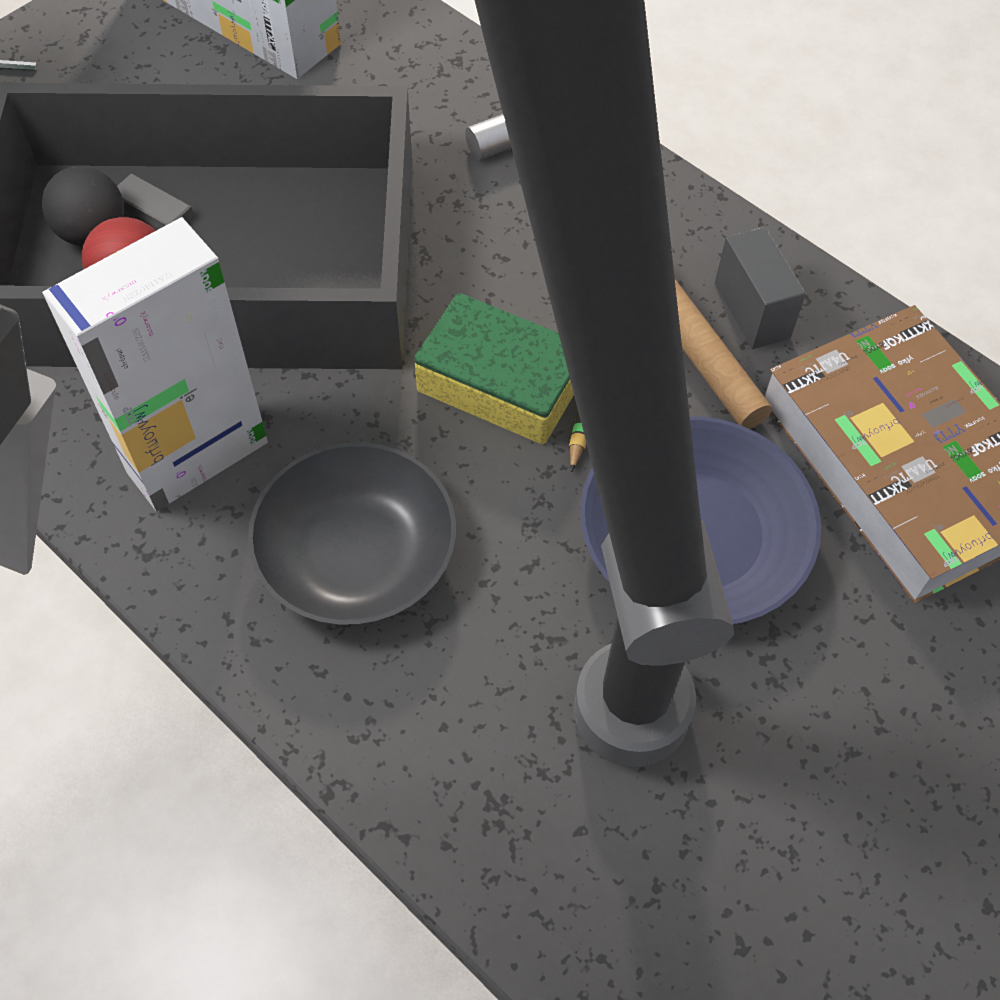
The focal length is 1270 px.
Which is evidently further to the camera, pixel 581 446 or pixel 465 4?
pixel 465 4

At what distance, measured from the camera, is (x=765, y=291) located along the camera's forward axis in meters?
0.864

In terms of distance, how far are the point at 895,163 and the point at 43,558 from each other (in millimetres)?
1338

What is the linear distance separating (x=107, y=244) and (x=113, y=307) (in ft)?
0.696

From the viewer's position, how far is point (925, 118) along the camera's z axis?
195.3cm

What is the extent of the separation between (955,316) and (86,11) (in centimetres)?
121.0

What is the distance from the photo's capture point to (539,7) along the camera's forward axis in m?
0.287

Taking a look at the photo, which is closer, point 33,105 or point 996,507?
point 996,507

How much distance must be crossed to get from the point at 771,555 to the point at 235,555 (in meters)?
0.344

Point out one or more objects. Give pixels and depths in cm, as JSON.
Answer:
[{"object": "ball", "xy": [80, 202], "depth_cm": 89.2}, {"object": "bowl", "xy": [352, 533], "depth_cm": 82.0}]

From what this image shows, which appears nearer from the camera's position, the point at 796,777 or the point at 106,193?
the point at 796,777

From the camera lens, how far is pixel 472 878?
0.715 metres

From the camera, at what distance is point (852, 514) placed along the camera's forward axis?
83.3cm

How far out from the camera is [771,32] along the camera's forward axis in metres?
2.047

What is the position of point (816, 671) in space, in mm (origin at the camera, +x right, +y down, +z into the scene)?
(195, 106, 780)

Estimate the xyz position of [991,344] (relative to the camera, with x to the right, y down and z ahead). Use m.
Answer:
(0.674, -0.213, 1.736)

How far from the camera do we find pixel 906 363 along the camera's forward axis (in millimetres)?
855

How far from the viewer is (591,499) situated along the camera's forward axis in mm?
817
